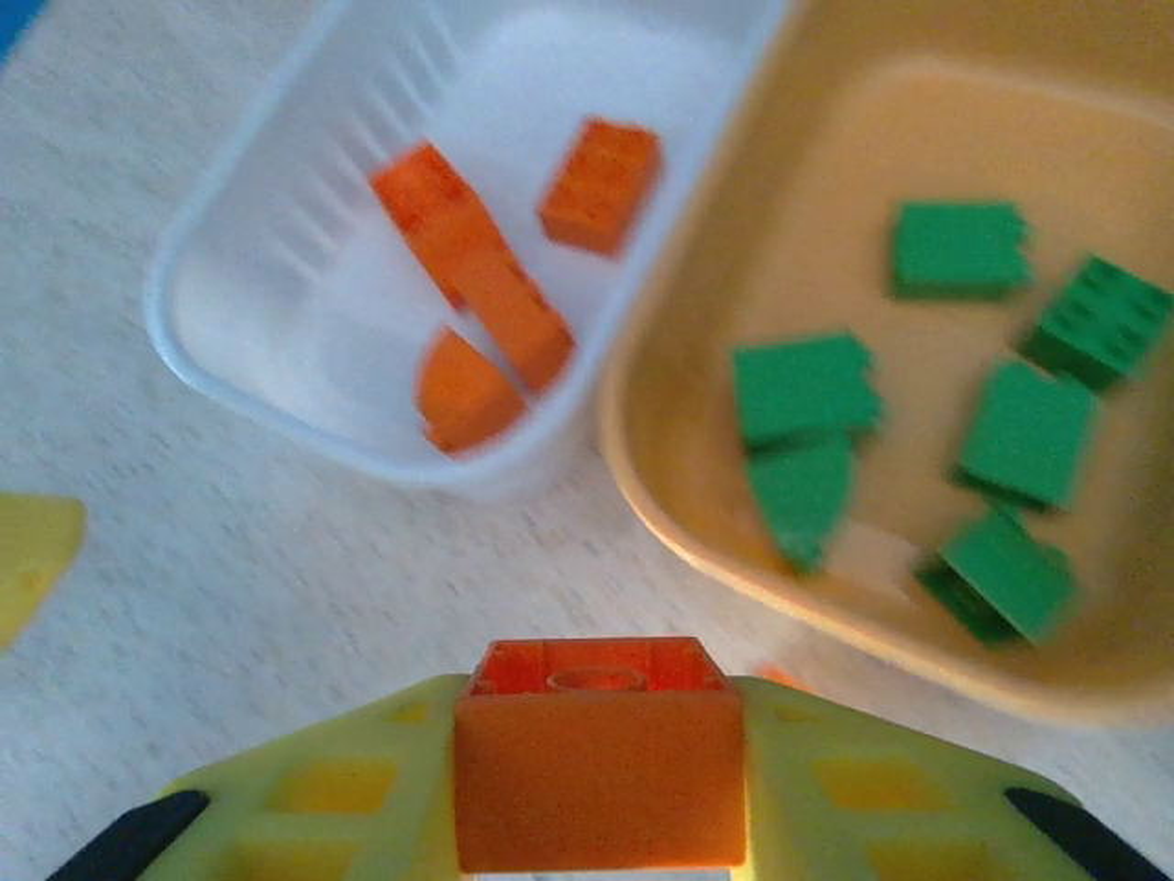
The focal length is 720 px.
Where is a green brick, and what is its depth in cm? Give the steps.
Pixel: (956, 248)
Opposite edges: (894, 251), (1022, 251)
Size in pixels = 1022 − 894 = 128 px
Physical size ≈ 4.0 cm
Distance from the camera = focal length × physical size ÷ size in pixels = 720 × 4.0 ÷ 128 = 22.5 cm
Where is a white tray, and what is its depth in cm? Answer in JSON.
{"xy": [290, 303], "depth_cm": 29.3}
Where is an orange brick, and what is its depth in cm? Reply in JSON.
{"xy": [600, 747], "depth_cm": 7.5}
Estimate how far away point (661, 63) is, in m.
0.308
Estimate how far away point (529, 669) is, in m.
0.097
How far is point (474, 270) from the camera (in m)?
0.258
